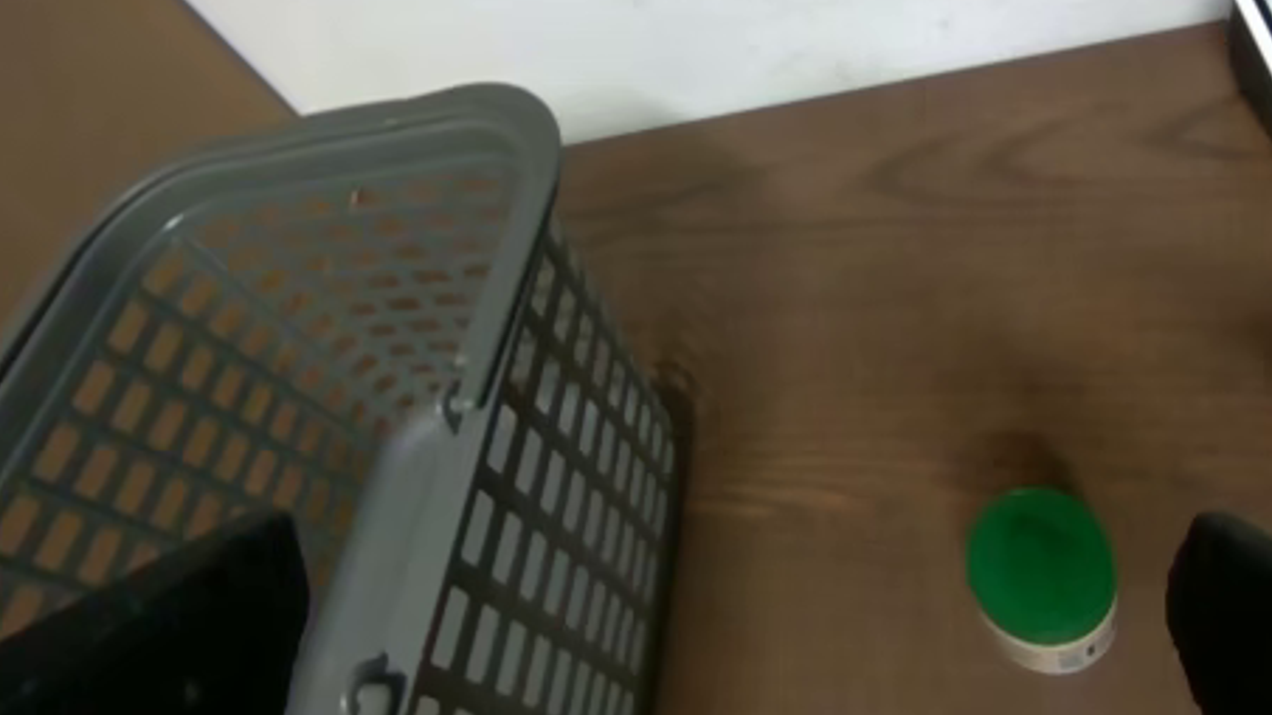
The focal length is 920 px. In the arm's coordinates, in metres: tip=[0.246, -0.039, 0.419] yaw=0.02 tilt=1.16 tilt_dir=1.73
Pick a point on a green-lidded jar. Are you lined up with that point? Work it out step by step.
Green-lidded jar: pixel (1039, 550)
Spot straight below the gripper: below the image
Offset right in the image: about 0.038 m
Offset up in the image: about 0.118 m
Image right, in the arm's axes = (cos(yaw), sin(yaw)) = (cos(0.02), sin(0.02)) = (1.000, 0.020)
Image up, in the arm's axes = (-sin(yaw), cos(yaw)) = (-0.020, 1.000)
Move = offset right * image right + offset up * image up = 0.038 * (1.000, 0.020) + 0.118 * (-0.020, 1.000) = (0.036, 0.119) m
New position = tip + move = (0.246, -0.039) + (0.036, 0.119) = (0.282, 0.080) m
Length of the move = sqrt(0.036^2 + 0.119^2) = 0.124 m
Lined up (within 0.02 m)? 0.124 >= 0.02, so no
